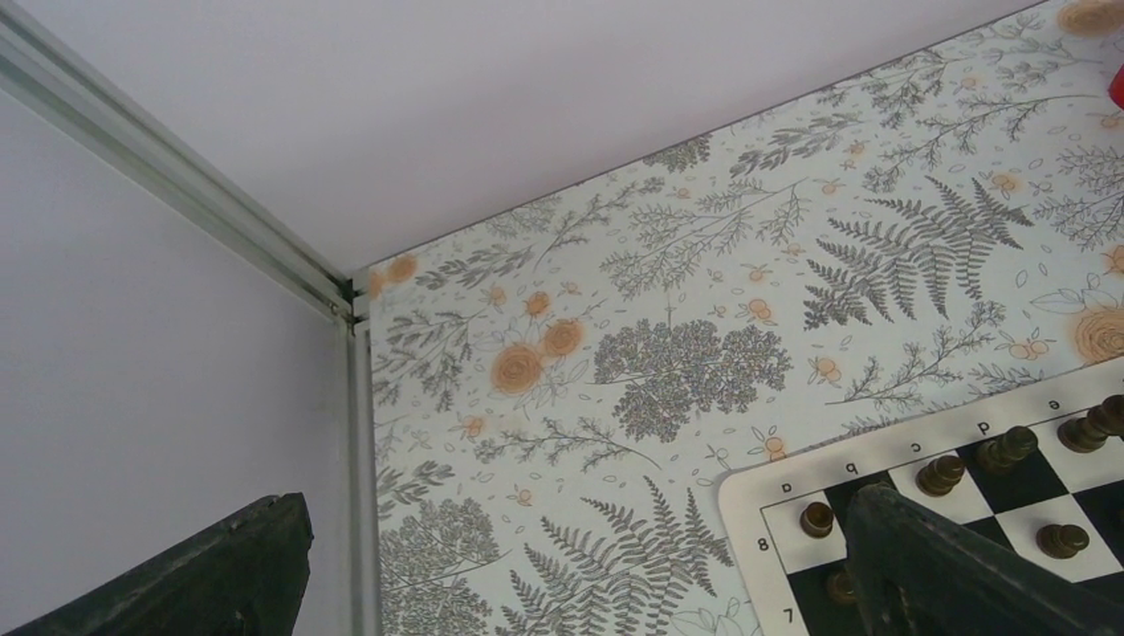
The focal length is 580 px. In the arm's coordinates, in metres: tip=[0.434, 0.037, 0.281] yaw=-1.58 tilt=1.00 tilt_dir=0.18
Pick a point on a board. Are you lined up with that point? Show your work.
Board: at (1063, 486)
Spot straight below the gripper: (715, 613)
Offset right in the image ~ 0.185 m
Offset up in the image ~ 0.055 m
Image right, in the arm's axes = (cos(yaw), sin(yaw)) = (cos(-1.58), sin(-1.58)) = (-0.009, -1.000)
Image up, in the arm's axes = (-sin(yaw), cos(yaw)) = (1.000, -0.009)
Move = offset right * image right + offset up * image up = 0.185 * (-0.009, -1.000) + 0.055 * (1.000, -0.009) = (0.053, -0.185) m
Target = tip + move = (0.434, 0.037) + (0.053, -0.185) = (0.487, -0.148) m
Distance to move = sqrt(0.053**2 + (-0.185)**2) = 0.192 m
Lined up (within 0.02 m)? 0.192 >= 0.02, so no
